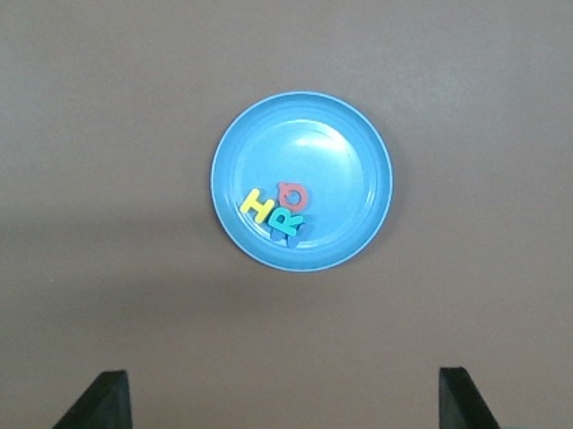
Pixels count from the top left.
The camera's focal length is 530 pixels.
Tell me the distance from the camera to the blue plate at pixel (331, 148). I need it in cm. 58.2 centimetres
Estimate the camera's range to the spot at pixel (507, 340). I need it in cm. 60.9 centimetres
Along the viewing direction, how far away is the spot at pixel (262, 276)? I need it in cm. 61.3 centimetres
